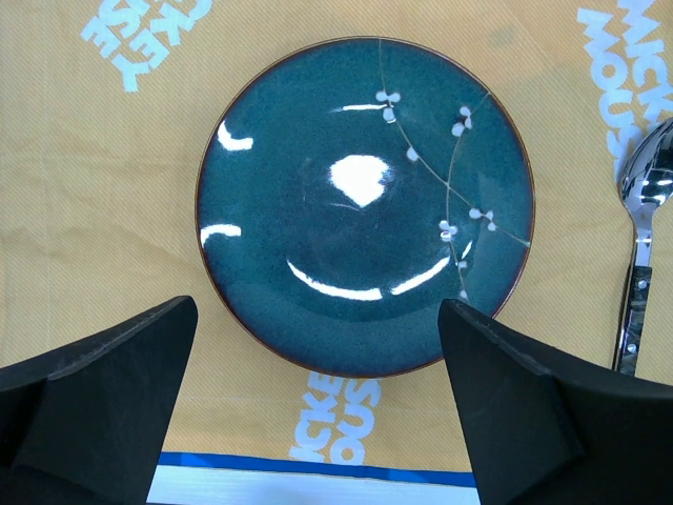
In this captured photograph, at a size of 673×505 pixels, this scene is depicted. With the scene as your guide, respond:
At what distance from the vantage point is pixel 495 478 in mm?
98

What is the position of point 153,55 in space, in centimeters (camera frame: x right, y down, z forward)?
(-12.0, -13.6, 27.2)

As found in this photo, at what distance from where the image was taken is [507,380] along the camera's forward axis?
92 mm

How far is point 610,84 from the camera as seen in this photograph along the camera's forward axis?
10.84 inches

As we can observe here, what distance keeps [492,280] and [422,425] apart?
118 mm

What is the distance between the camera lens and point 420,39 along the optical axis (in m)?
0.272

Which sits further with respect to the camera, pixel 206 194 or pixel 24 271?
pixel 24 271

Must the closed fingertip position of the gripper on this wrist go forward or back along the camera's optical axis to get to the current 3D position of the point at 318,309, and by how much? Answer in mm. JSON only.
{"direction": "forward", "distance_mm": 128}

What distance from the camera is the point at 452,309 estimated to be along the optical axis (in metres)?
0.133

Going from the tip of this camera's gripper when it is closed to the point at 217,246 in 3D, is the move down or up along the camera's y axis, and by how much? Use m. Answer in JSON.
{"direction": "up", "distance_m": 0.025}

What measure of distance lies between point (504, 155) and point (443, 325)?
159mm

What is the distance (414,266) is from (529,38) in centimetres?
17.1

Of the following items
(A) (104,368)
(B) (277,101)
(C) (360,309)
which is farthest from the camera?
(C) (360,309)

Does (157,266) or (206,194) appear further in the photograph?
(157,266)

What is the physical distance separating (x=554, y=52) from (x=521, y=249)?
137mm

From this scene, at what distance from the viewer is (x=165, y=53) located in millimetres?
271

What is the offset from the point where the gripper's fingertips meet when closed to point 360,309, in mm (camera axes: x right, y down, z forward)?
(24, 17, 130)

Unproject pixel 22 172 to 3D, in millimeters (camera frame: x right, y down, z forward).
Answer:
(-211, -59, 277)

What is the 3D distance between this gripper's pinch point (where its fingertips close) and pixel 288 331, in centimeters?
12.6

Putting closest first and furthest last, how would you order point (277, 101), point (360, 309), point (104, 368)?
point (104, 368) → point (277, 101) → point (360, 309)

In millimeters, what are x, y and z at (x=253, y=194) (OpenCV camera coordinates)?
(-51, -42, 269)

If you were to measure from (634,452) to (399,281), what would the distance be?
8.86 inches

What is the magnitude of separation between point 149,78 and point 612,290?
352 millimetres

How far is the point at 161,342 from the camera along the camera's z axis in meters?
0.120

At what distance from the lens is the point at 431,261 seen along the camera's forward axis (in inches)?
10.99

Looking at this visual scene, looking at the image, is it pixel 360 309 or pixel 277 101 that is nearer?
pixel 277 101

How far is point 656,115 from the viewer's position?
277mm
